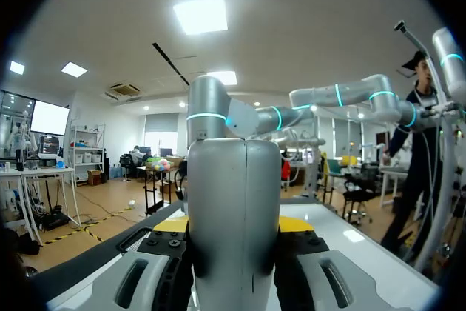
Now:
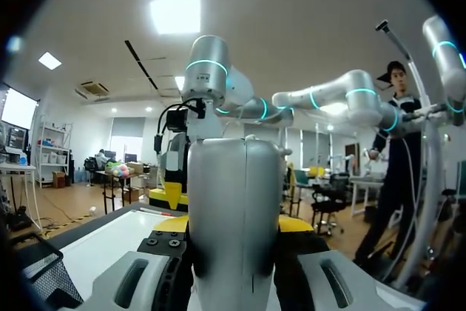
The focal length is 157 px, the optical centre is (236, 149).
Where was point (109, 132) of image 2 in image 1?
[143, 129]
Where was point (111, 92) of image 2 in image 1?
[142, 92]
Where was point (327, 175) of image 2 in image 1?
[358, 165]
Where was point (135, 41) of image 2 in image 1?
[163, 43]
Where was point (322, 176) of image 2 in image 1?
[354, 165]
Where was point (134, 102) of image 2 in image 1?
[167, 99]
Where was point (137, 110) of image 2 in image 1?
[171, 106]
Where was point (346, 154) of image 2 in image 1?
[377, 143]
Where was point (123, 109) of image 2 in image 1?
[156, 106]
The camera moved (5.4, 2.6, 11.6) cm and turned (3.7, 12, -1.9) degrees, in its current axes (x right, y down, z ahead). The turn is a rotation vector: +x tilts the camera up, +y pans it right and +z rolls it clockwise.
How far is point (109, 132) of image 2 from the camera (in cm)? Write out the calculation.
Same point in image 1: (143, 129)
Lens distortion: too large to triangulate
Depth by eye ≈ 408.4 cm
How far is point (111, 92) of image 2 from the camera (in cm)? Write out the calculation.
Same point in image 1: (142, 92)
Lens distortion: too large to triangulate
Depth by eye ≈ 292.1 cm
